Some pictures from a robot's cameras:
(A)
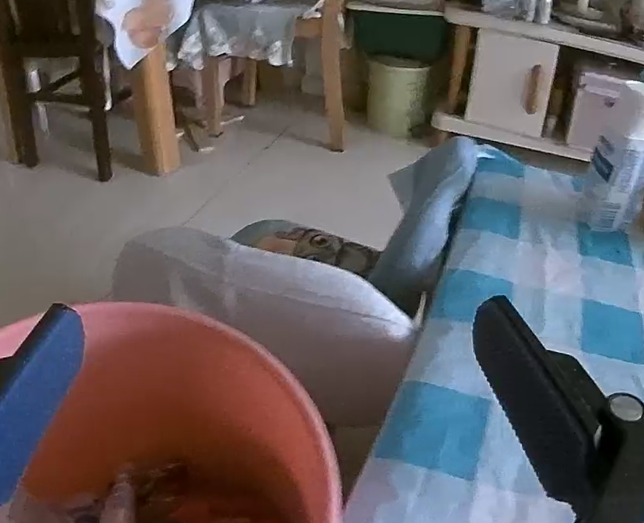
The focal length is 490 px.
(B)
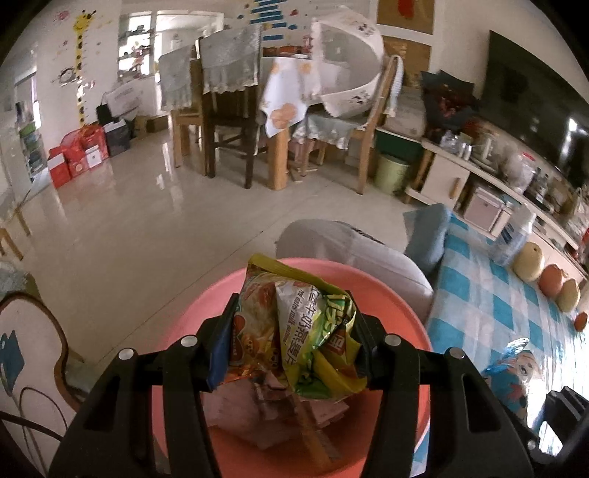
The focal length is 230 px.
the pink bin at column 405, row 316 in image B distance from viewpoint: 17.0cm.
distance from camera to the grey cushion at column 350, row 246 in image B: 29.9cm.
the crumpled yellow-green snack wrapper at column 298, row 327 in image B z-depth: 8.3cm.
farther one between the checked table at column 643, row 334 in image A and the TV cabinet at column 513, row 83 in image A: The TV cabinet.
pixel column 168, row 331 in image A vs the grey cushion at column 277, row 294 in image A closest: Pixel column 168, row 331 in image A.
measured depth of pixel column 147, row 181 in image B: 140.3cm.
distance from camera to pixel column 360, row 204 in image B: 129.2cm.
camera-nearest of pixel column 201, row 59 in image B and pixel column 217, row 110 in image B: Pixel column 201, row 59 in image B.
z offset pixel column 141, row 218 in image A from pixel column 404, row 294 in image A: 79.5cm.
